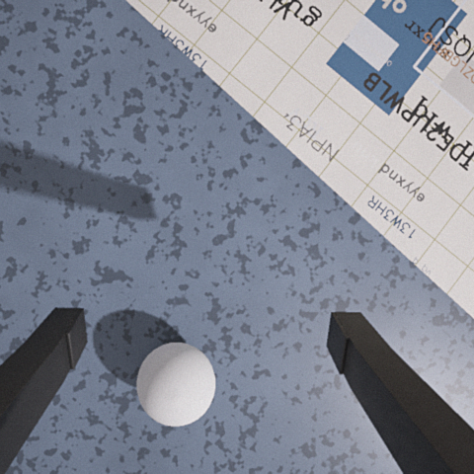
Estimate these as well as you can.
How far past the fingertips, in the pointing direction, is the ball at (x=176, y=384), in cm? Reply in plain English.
Looking down the gripper's axis, the fingertips are behind the ball at (x=176, y=384) by 2.7 centimeters.
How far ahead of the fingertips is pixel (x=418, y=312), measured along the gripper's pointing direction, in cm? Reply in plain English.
Along the gripper's pointing direction, pixel (x=418, y=312) lies ahead of the fingertips by 8.7 centimeters.
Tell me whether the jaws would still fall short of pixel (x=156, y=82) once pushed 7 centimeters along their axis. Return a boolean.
true
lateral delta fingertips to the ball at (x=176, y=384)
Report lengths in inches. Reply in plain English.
The TCP must translate sideways to align with the ball at (x=176, y=384), by 0.6 inches left.
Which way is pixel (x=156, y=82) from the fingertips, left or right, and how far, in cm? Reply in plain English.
In the left-right direction, pixel (x=156, y=82) is displaced from the claw by 3.1 centimeters left.
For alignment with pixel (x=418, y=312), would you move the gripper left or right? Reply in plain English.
The lateral correction needed for pixel (x=418, y=312) is to the right.
